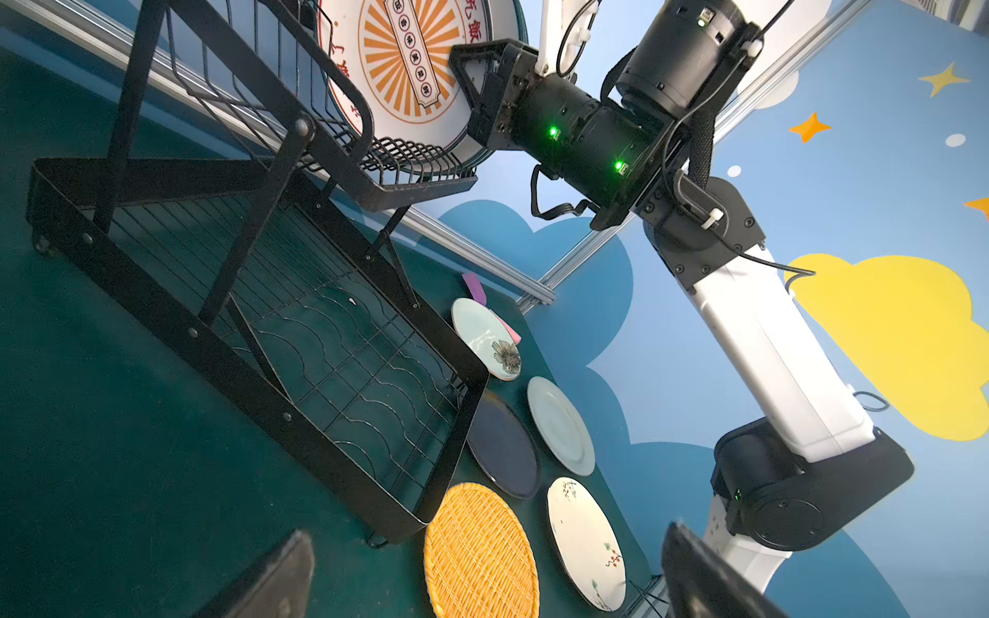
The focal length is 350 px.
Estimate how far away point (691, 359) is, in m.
0.79
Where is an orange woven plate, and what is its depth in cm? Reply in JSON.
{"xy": [482, 580], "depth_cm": 40.1}
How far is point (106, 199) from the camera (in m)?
0.25
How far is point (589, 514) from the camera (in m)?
0.64
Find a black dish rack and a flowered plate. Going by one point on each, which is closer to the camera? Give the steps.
Black dish rack: at (262, 314), depth: about 38.4 cm
Flowered plate: at (479, 327), depth: about 74.1 cm
Compare the depths: 38.4 < 74.1
Answer: black dish rack
